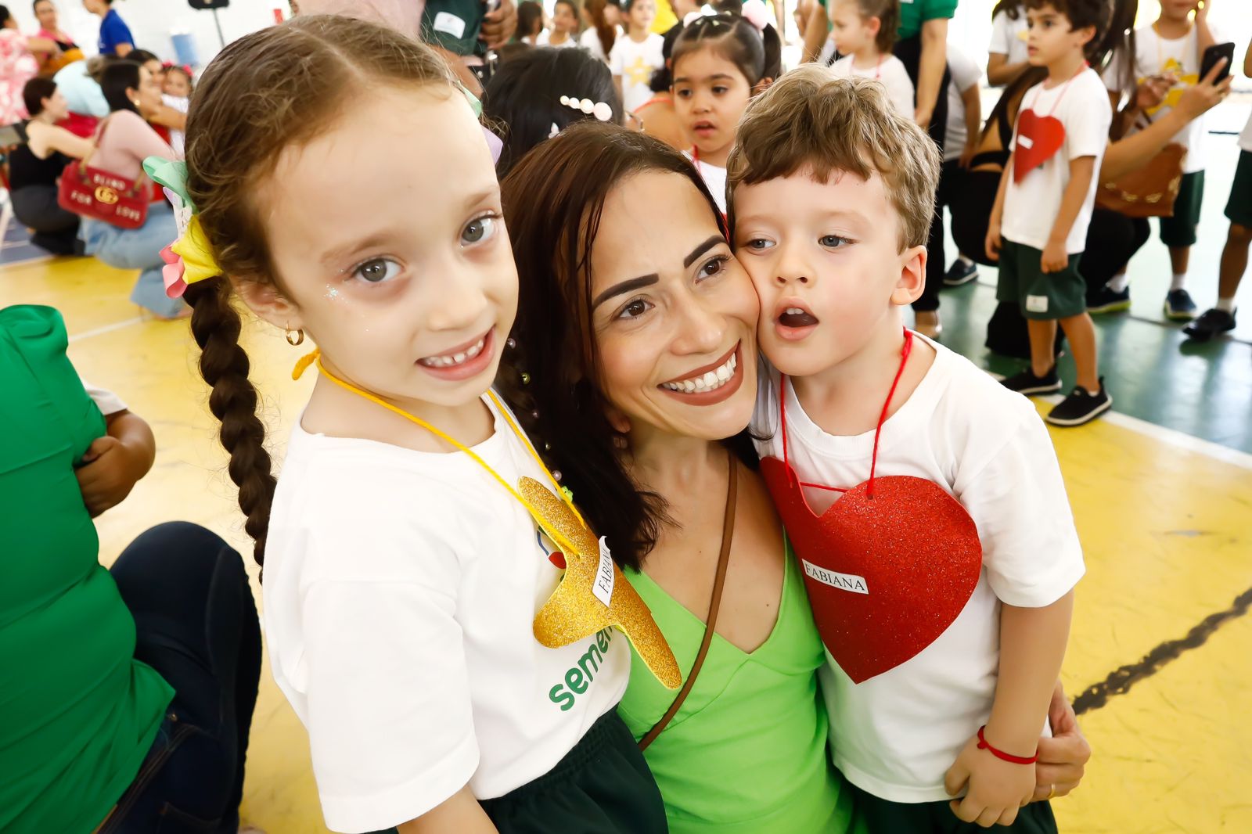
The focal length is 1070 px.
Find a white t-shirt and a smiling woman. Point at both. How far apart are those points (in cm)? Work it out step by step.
White t-shirt: at (1016, 564), depth: about 69.7 cm
Smiling woman: at (674, 466), depth: about 79.8 cm
Difference in the image plane: about 22.7 cm
Depth difference = 79.8 - 69.7 = 10.1 cm
Straight-line distance = sqrt(difference in the image plane^2 + depth difference^2) = sqrt(22.7^2 + 10.1^2) = 24.8 cm
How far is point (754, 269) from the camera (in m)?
0.725
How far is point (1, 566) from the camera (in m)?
0.798
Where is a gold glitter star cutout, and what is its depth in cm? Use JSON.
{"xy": [582, 595], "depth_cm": 64.2}
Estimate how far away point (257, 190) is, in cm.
56.3
